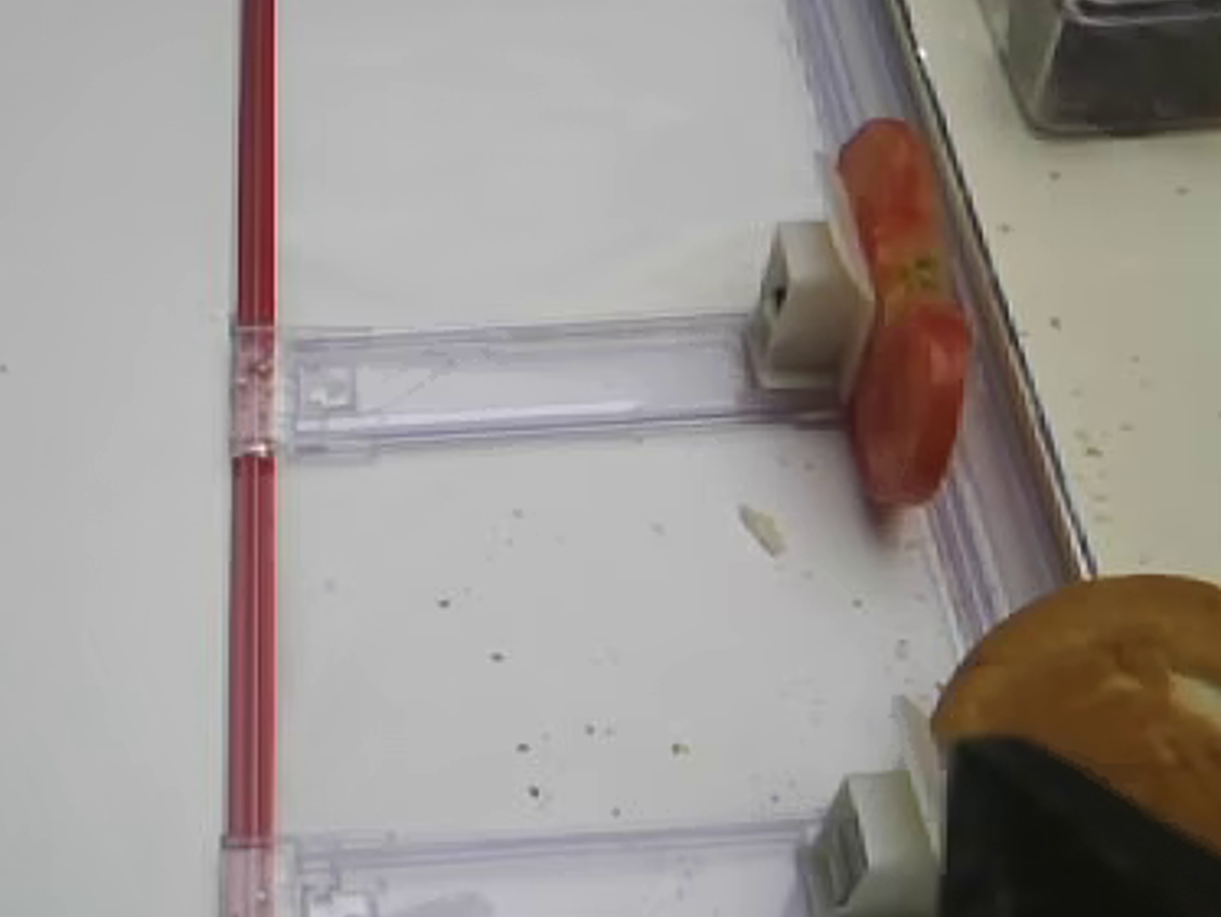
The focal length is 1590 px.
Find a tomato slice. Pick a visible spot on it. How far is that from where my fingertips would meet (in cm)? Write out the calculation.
Where the fingertips would meet: at (425, 855), depth ≈ 12.1 cm
Tomato slice: at (912, 380), depth ≈ 35.1 cm
Forward = object depth - fingertip depth = 35.1 - 12.1 = 23.0 cm
Right of the fingertips ≈ 10.9 cm
Down from the fingertips ≈ -5.1 cm
Distance = √(forward² + right² + down²) = √(23.0² + 10.9² + (-5.1)²) = 26.0 cm
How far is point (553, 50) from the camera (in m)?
0.476
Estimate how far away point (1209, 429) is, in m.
0.394
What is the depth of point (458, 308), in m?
0.424
